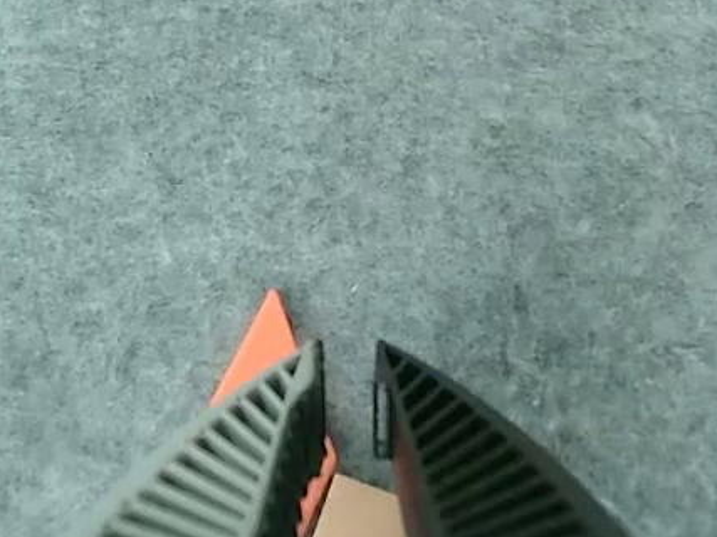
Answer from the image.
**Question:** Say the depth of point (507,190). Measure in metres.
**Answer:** 0.222 meters

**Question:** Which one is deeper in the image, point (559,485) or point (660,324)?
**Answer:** point (660,324)

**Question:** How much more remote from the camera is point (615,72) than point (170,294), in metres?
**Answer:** 0.033 meters

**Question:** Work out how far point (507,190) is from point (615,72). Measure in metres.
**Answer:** 0.058 meters

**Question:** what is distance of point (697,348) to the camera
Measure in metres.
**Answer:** 0.205 meters

